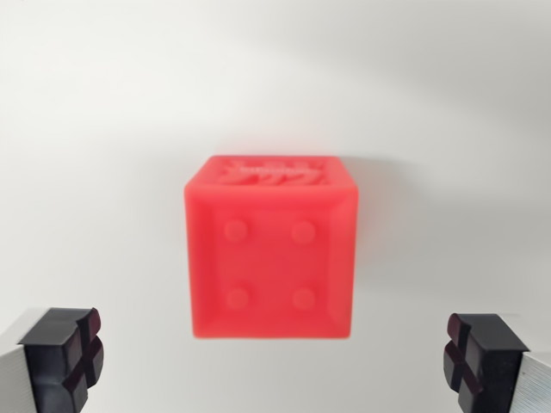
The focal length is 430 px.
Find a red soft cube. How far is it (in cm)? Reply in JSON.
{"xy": [272, 218], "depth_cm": 13.8}
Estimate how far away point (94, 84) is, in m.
0.17
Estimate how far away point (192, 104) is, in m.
0.18
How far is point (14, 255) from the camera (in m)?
0.20
